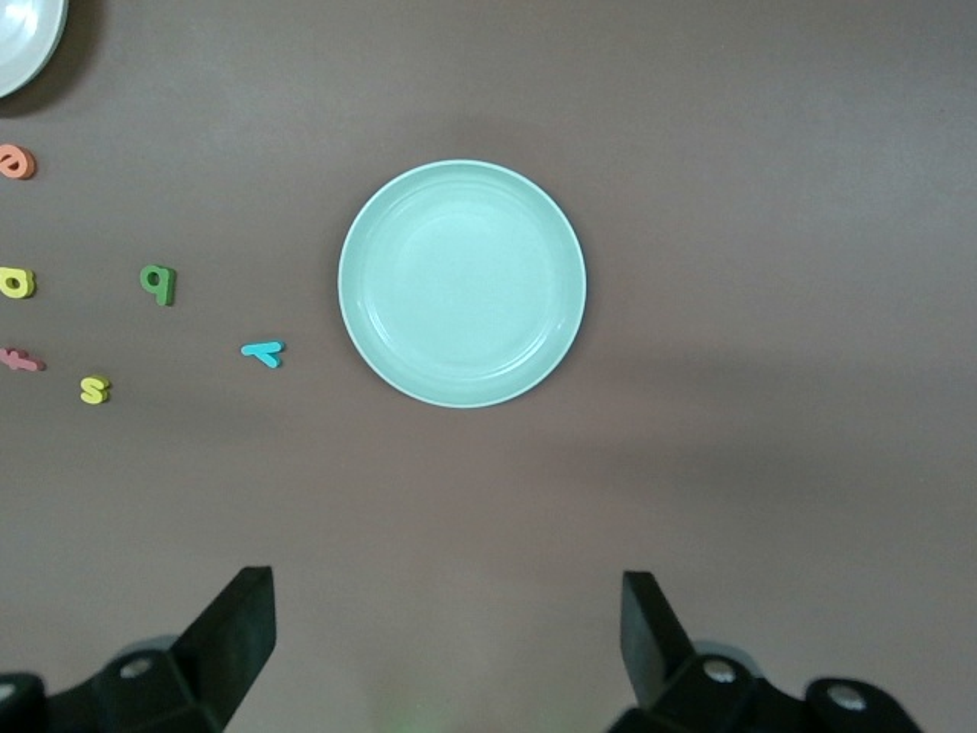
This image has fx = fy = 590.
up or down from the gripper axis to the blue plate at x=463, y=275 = up
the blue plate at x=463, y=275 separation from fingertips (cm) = 35.5
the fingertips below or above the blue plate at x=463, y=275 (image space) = below
